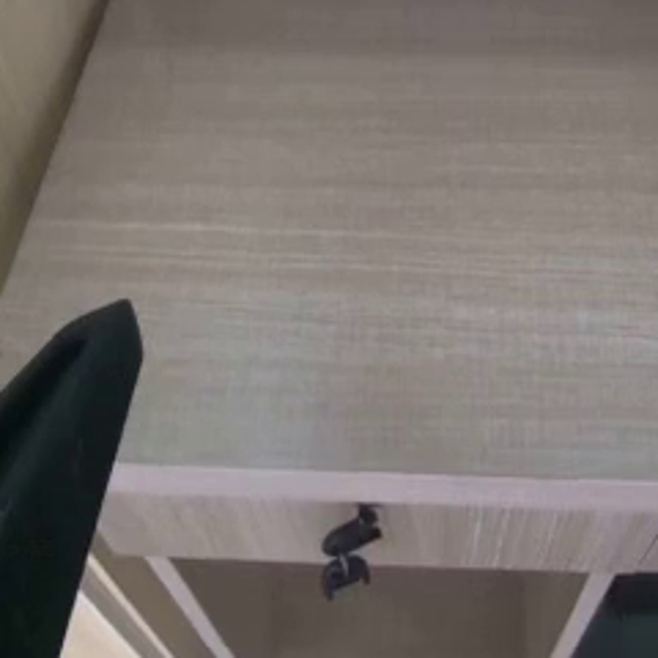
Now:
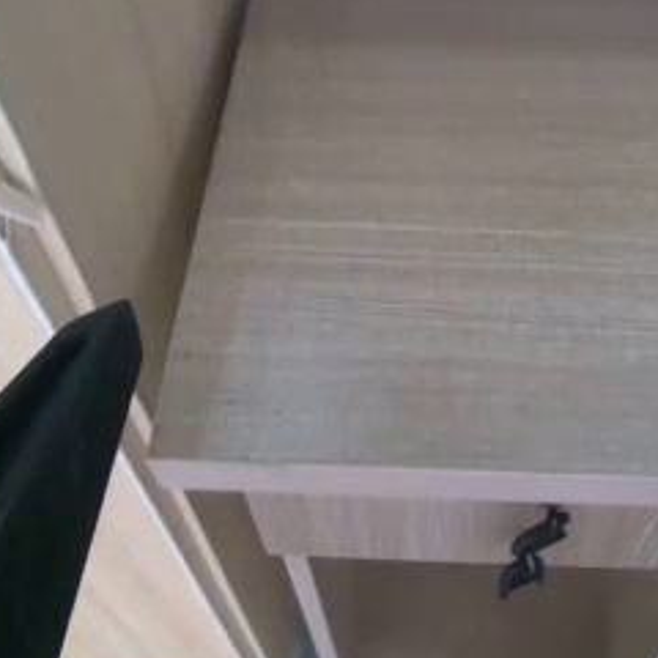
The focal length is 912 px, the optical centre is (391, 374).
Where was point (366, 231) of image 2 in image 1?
[190, 233]
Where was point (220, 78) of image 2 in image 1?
[72, 83]
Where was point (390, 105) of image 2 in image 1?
[232, 109]
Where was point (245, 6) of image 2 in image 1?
[103, 10]
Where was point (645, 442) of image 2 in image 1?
[439, 440]
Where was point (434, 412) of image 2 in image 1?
[234, 411]
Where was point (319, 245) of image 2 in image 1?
[143, 247]
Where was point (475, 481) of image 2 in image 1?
[269, 478]
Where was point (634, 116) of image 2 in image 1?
[472, 118]
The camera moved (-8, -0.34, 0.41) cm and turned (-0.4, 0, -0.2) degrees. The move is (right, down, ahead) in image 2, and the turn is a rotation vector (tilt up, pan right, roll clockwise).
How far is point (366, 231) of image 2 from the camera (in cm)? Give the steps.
Same point in image 1: (190, 233)
Lens distortion: small
With the camera's turn undone = (190, 233) rotated by (0.4, 0, 0.2) degrees = (190, 226)
Parallax in x = 190 - 366 = -176 px
Pixels from centre = 190 - 391 = -201 px
Depth = (focal length * move right - pixels from centre * move ahead) / parallax = (912 * (-8) - (-201) * 0.41) / (-176) = (-7296 - (-82.41)) / (-176) = -7213.59 / (-176) = 41.0 cm
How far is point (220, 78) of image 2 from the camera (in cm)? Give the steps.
Same point in image 1: (72, 83)
Lens distortion: small
With the camera's turn undone = (72, 83) rotated by (0.4, 0, 0.2) degrees = (72, 75)
Parallax in x = 72 - 220 = -148 px
Pixels from centre = 72 - 391 = -319 px
Depth = (focal length * move right - pixels from centre * move ahead) / parallax = (912 * (-8) - (-319) * 0.41) / (-148) = (-7296 - (-130.79)) / (-148) = -7165.21 / (-148) = 48.4 cm
